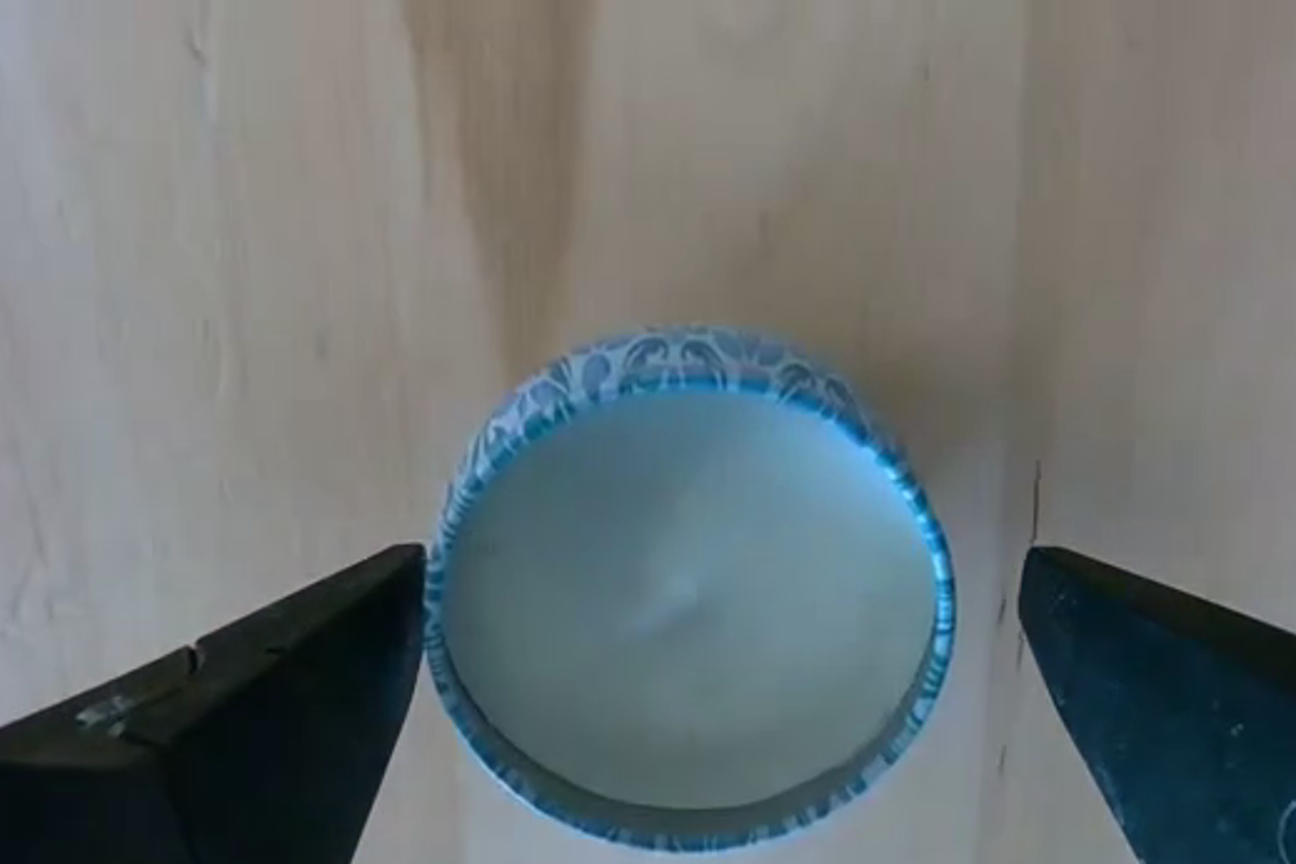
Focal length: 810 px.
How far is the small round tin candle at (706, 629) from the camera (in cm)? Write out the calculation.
Physical span ~ 6.2 cm
Endpoints: (525, 387), (838, 805)
Span in the image = sqrt((838 - 525)**2 + (805 - 387)**2) = 522 px
Depth = focal length * physical span / span in the image = 810 * 6.2 / 522 = 9.6 cm
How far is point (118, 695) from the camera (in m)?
0.066
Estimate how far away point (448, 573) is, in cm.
9.3
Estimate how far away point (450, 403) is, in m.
0.119
